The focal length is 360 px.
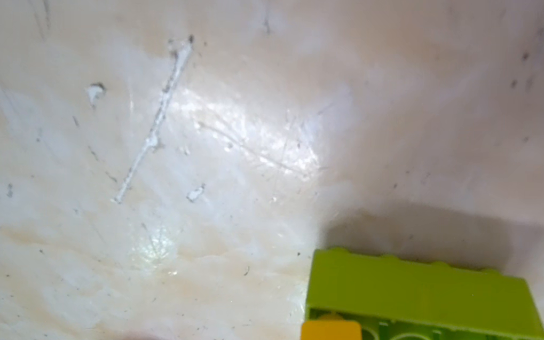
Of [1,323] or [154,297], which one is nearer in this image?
[154,297]

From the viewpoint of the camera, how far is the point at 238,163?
0.337ft

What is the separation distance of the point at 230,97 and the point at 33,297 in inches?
5.22

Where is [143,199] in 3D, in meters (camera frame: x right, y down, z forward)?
(-0.039, 0.009, 0.118)

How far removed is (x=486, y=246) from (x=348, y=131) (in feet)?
0.179

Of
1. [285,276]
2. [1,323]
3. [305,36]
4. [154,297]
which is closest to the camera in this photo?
[305,36]

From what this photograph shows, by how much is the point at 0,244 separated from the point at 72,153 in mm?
61

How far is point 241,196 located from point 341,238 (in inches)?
1.29

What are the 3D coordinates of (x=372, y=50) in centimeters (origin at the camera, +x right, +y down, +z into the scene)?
(2.2, -2.4, 7.9)

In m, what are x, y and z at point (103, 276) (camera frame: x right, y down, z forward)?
(-0.063, 0.039, 0.145)

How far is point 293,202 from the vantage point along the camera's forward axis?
0.106m

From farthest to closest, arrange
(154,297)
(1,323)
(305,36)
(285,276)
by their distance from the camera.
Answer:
(1,323)
(154,297)
(285,276)
(305,36)

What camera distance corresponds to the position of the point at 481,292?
0.294 ft

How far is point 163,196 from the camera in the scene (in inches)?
4.55

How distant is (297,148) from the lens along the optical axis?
0.096 metres

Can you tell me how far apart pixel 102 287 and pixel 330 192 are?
0.103 metres

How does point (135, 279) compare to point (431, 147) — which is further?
point (135, 279)

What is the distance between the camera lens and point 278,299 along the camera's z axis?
13.1cm

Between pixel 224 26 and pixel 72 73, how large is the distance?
0.042 meters

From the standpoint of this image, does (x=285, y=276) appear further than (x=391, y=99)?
Yes

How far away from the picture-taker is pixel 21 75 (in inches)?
4.08

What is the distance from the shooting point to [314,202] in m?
0.104

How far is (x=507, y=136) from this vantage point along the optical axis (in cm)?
8.0
